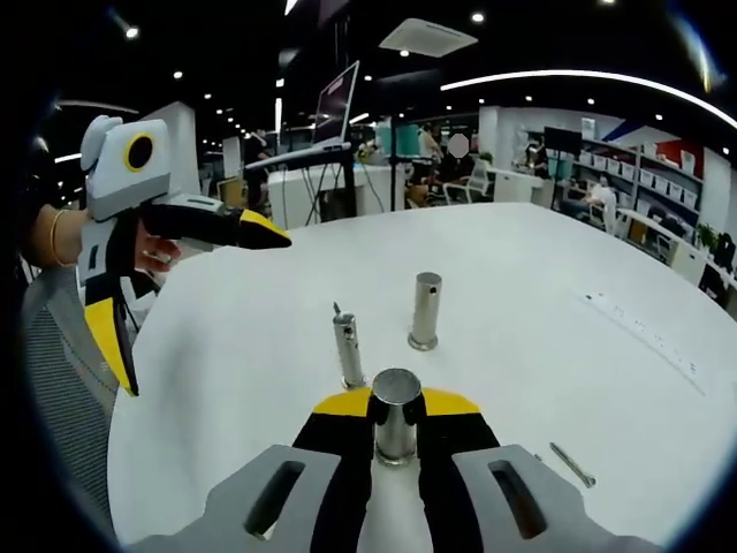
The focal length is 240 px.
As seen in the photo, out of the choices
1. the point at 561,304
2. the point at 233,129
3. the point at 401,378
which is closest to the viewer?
the point at 401,378

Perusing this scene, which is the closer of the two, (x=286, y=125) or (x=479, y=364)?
(x=479, y=364)

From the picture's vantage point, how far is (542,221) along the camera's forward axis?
0.585 m

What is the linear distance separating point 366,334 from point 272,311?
11.1 cm

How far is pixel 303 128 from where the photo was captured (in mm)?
4108

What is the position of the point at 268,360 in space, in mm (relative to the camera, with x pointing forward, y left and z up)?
(183, 98, -67)

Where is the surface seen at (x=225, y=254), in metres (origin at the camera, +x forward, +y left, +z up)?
(0.395, 0.308, 0.052)

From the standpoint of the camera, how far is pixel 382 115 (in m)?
1.542

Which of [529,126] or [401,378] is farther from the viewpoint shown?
[529,126]

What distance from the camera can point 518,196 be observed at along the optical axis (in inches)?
113.13

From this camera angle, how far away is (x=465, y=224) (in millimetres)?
513

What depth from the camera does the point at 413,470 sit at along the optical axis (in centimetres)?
10.9

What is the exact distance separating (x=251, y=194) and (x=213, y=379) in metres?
3.585

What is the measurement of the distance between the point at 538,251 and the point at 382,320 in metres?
0.338

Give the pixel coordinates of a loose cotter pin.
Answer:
(572, 464)

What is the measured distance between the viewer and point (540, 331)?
0.206m

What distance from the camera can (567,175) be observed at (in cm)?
289.2

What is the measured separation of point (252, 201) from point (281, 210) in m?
1.773
